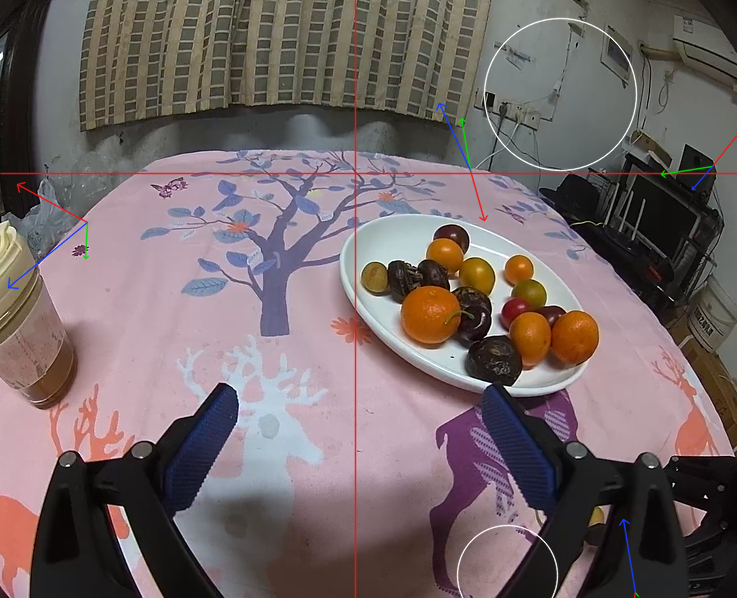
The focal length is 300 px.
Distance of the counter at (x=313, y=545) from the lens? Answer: Around 117 mm
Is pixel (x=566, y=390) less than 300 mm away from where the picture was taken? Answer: Yep
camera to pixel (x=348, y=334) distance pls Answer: Around 232 mm
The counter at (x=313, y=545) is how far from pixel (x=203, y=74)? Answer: Around 1002 mm
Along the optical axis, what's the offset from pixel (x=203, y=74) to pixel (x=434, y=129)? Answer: Around 423 mm
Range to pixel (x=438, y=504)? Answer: Around 144 mm
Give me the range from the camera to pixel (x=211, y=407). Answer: Around 88 mm
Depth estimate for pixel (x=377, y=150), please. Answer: Around 1038 mm
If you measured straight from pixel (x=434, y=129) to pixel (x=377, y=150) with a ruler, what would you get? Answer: Around 239 mm
